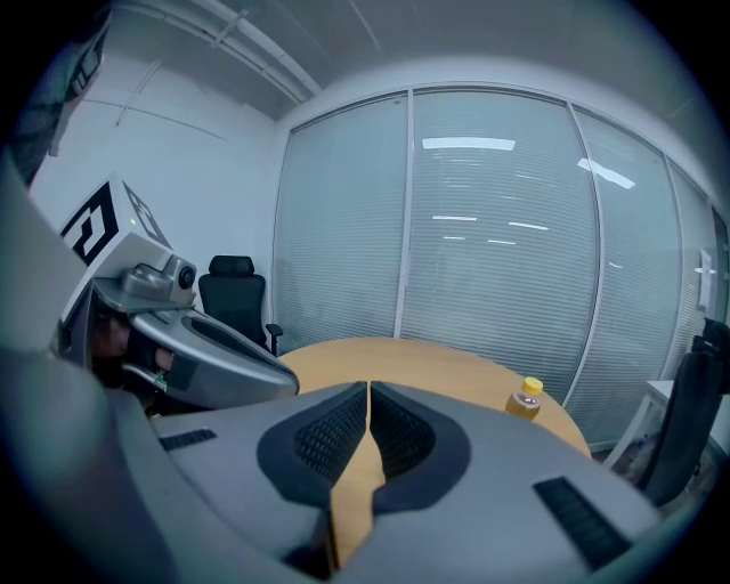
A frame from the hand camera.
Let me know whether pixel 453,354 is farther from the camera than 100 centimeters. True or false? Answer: false
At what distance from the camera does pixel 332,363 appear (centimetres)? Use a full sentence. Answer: In this image, the depth of pixel 332,363 is roughly 61.0 centimeters.
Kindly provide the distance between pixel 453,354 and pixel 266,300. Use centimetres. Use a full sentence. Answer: Between pixel 453,354 and pixel 266,300, the distance is 142.7 centimeters.
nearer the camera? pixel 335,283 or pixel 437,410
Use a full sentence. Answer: Between pixel 335,283 and pixel 437,410, the one closer to the camera is pixel 437,410.
